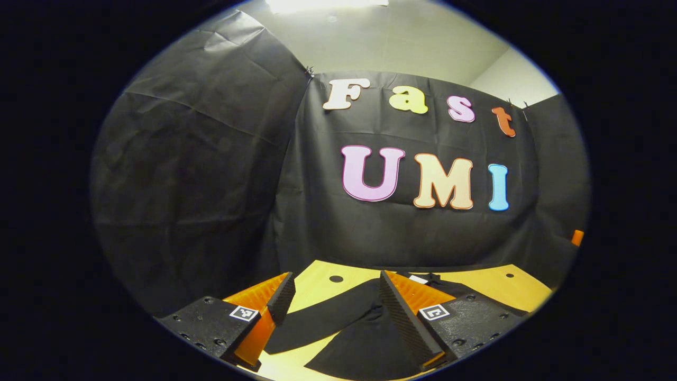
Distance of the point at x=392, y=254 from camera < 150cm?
Yes.
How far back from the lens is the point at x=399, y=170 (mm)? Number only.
768
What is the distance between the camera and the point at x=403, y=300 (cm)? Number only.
8.0
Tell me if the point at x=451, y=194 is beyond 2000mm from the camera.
No.
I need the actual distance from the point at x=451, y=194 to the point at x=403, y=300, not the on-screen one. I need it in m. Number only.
0.817
